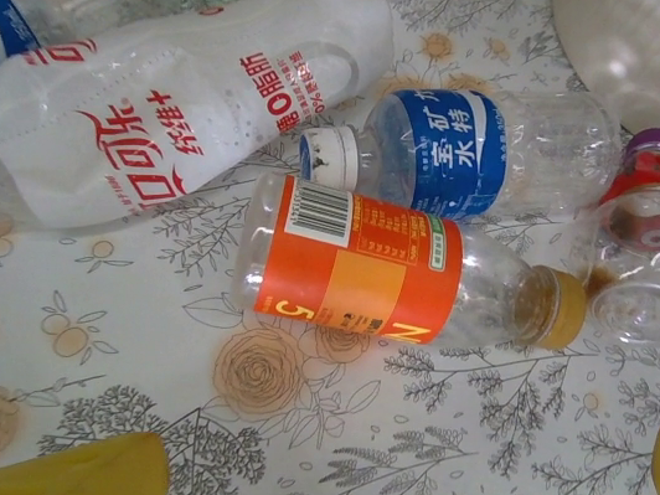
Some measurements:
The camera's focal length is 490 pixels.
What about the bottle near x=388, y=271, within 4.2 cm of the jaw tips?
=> no
